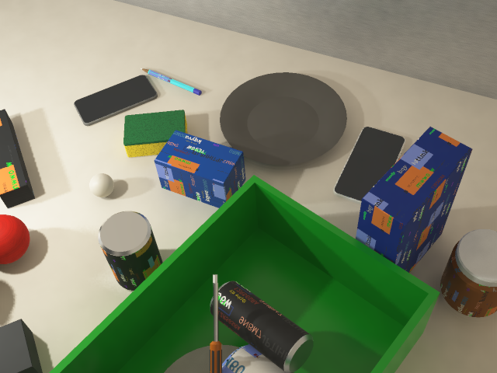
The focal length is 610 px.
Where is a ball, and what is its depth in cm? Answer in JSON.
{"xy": [101, 185], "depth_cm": 99.1}
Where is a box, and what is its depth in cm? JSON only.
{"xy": [200, 169], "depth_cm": 95.1}
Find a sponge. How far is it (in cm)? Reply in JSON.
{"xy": [151, 131], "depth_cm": 105.3}
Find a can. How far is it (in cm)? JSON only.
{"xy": [130, 248], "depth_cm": 82.7}
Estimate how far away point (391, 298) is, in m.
0.822
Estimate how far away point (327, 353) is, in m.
0.835
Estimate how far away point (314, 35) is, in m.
1.176
